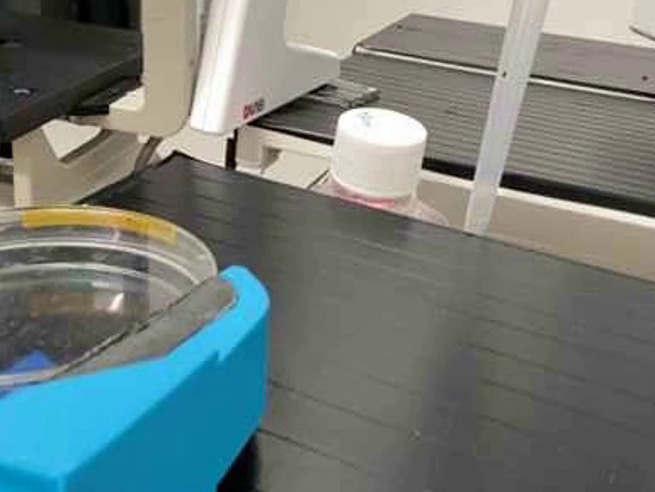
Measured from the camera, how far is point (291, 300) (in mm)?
229

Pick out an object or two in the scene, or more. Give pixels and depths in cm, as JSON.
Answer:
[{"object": "white-capped bottle", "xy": [378, 159], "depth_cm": 30.2}]

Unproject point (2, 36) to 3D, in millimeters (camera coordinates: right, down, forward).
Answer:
(-170, -110, 401)

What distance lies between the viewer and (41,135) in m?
0.34

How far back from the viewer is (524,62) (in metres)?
0.33

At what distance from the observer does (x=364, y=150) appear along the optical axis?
0.30 metres

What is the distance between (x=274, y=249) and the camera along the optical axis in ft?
0.84

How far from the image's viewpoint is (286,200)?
29.4cm

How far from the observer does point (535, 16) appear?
1.077 ft

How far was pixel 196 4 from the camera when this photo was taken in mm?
338
